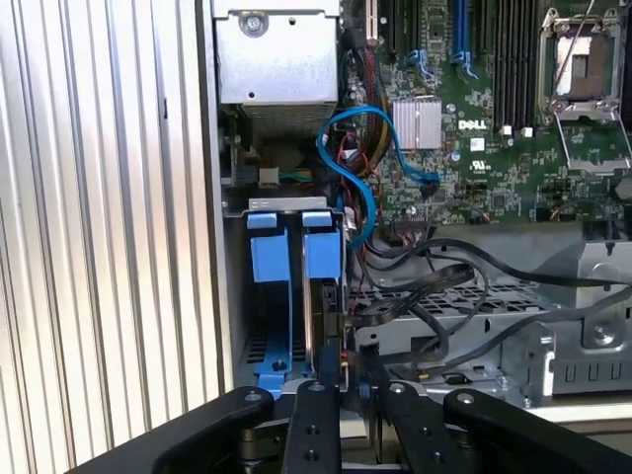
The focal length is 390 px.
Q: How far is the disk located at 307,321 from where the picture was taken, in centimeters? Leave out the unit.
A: 24
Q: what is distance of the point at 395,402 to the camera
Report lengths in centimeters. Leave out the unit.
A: 10
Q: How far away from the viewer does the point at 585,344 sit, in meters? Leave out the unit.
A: 0.31
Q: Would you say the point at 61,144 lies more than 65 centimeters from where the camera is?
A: No
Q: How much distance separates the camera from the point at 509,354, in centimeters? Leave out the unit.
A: 29
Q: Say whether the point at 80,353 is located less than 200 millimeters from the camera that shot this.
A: No
